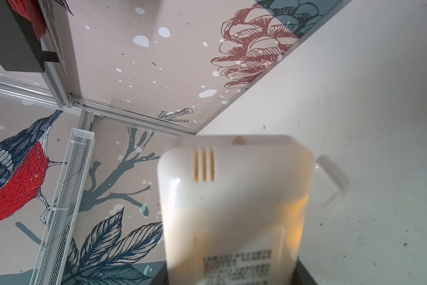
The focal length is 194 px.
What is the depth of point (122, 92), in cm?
59.2
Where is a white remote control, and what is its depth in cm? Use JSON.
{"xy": [235, 203], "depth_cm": 6.3}
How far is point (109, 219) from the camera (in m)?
0.637
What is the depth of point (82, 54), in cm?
45.7
